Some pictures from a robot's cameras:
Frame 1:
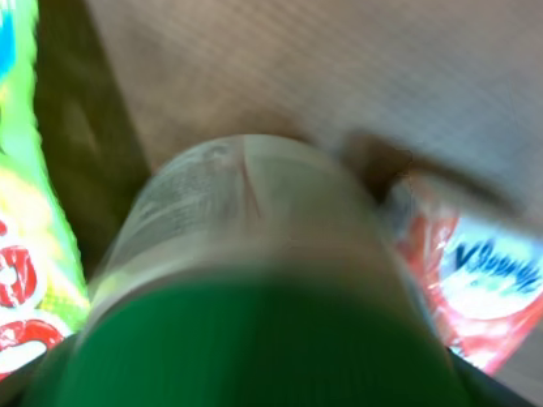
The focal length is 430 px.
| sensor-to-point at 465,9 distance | 11.3 centimeters. |
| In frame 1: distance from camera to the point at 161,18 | 10.0 centimeters. |
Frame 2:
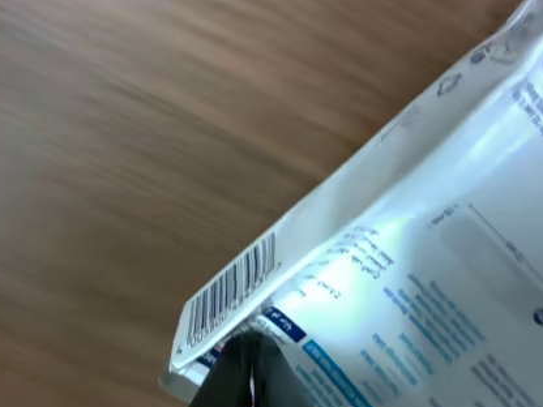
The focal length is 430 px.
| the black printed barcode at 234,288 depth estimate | 10.0 centimeters. |
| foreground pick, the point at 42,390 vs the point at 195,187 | The point at 195,187. |
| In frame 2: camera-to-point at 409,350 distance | 10.1 centimeters. |
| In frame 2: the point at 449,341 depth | 10.1 centimeters. |
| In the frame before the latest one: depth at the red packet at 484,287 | 12.0 centimeters. |
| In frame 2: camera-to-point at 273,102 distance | 9.2 centimeters. |
